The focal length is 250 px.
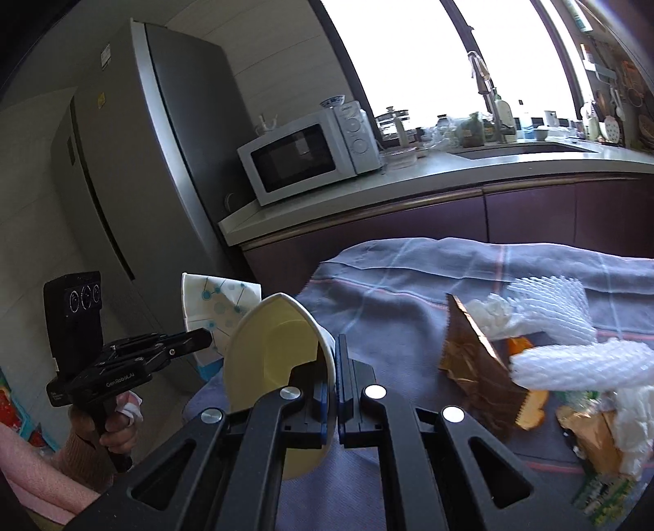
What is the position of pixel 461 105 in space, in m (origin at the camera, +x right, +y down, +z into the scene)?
(0.653, -0.872, 0.871)

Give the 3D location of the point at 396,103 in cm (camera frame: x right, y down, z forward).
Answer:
(33.0, -87.1, 95.5)

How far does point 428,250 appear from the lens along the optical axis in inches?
14.14

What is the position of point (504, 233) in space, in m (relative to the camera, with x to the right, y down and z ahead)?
(0.475, -0.133, 0.547)

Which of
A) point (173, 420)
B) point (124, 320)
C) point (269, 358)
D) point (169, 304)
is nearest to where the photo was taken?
point (269, 358)

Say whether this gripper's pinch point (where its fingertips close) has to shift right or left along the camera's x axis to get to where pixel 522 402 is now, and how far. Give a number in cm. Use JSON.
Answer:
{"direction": "right", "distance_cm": 11.6}

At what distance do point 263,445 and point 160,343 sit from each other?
0.18 m

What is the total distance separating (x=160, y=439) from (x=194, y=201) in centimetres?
138.1

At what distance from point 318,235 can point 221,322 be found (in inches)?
19.26

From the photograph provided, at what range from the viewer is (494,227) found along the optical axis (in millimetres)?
547

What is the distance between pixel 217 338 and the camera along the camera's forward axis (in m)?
0.21

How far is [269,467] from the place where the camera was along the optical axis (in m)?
0.05

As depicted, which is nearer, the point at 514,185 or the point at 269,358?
the point at 269,358

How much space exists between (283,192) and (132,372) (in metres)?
0.79

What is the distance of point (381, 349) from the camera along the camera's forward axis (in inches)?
10.13

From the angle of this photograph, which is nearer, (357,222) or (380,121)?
(357,222)

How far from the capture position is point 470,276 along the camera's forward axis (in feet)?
0.96

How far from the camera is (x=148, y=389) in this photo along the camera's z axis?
1073 millimetres

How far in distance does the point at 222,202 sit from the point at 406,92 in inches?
39.17

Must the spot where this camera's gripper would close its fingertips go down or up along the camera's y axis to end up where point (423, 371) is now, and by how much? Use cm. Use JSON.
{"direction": "down", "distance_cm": 4.7}

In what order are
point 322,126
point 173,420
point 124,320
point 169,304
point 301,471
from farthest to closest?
point 173,420 > point 124,320 > point 169,304 > point 322,126 > point 301,471

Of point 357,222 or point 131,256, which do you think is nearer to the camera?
point 357,222

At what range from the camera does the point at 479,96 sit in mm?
813

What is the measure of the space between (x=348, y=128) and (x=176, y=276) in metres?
0.73

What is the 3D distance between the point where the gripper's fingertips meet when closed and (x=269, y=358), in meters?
0.04

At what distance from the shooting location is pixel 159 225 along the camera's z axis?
2.095 feet

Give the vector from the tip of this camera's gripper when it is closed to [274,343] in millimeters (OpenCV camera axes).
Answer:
(-32, -2, 8)
